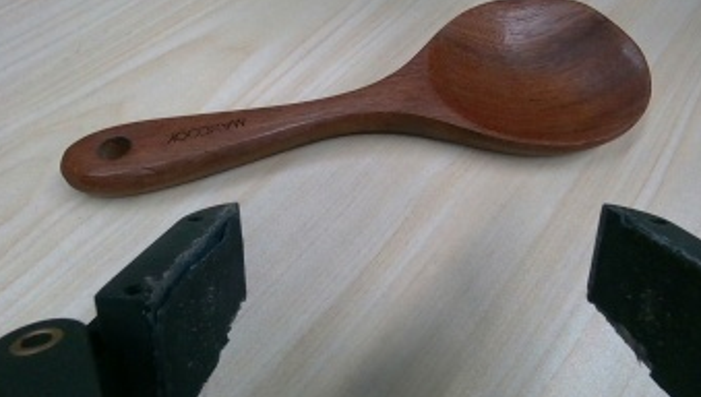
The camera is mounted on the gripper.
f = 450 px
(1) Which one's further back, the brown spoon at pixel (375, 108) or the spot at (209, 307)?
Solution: the brown spoon at pixel (375, 108)
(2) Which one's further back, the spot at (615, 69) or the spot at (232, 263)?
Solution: the spot at (615, 69)
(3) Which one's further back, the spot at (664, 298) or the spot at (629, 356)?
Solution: the spot at (629, 356)
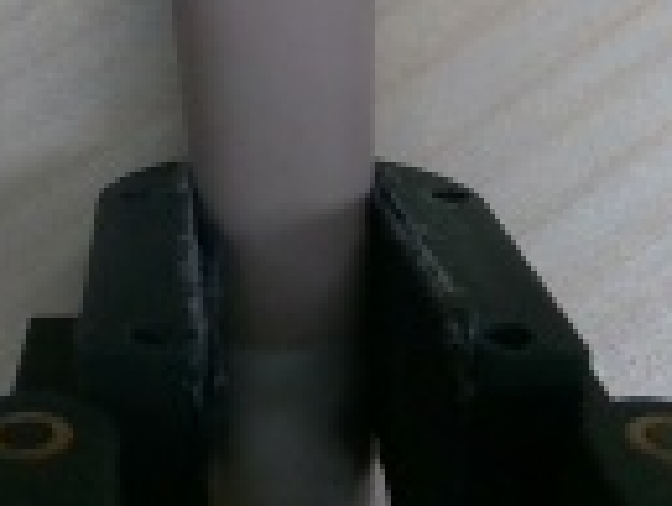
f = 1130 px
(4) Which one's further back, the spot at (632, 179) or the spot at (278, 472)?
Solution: the spot at (632, 179)
